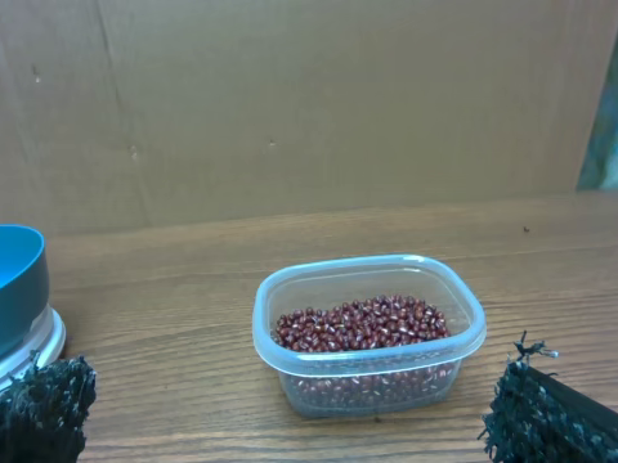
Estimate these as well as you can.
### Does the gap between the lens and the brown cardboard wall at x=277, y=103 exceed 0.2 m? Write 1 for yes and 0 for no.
1

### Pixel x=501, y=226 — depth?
From the lens, pixel x=501, y=226 is about 0.557 m away.

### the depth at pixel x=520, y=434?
The depth at pixel x=520, y=434 is 0.088 m.

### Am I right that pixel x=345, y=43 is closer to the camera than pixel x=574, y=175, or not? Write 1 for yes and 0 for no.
1

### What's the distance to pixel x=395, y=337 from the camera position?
Measured from the camera, pixel x=395, y=337 is 0.311 m away.

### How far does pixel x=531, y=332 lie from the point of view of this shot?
Pixel x=531, y=332 lies at roughly 0.371 m from the camera.

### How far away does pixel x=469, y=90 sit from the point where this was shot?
Pixel x=469, y=90 has a depth from the camera of 0.571 m.

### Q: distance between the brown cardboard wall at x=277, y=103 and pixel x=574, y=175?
The Euclidean distance from the brown cardboard wall at x=277, y=103 to pixel x=574, y=175 measures 0.464 m.

